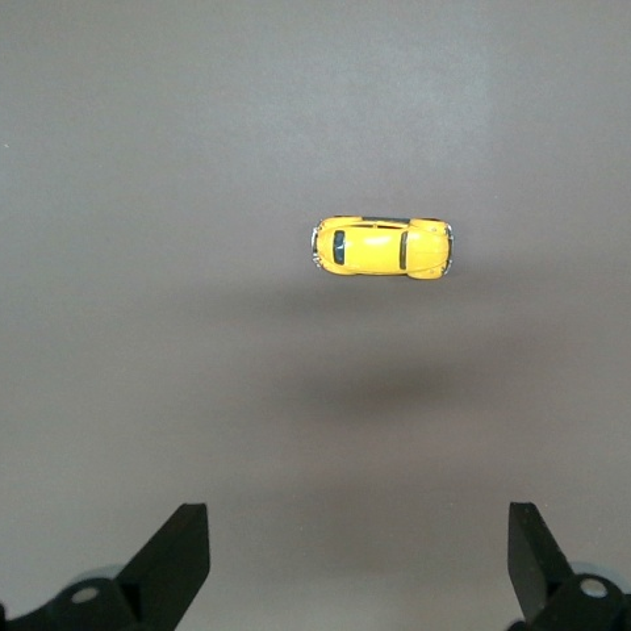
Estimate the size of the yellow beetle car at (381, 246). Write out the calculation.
Physical span: about 10.8 cm
Opposite edges: (311, 244), (451, 249)
Span in pixels = sqrt((451 - 311)^2 + (249 - 244)^2) = 140 px
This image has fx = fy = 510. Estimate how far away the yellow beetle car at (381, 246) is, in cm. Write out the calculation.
Distance from the camera = focal length * physical span / span in pixels = 510 * 10.8 / 140 = 39.3 cm
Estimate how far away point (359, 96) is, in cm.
38.9
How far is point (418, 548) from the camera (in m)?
0.488
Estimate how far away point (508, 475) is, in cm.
47.1
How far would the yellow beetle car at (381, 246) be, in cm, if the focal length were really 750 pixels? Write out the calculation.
Distance from the camera = focal length * physical span / span in pixels = 750 * 10.8 / 140 = 57.9 cm
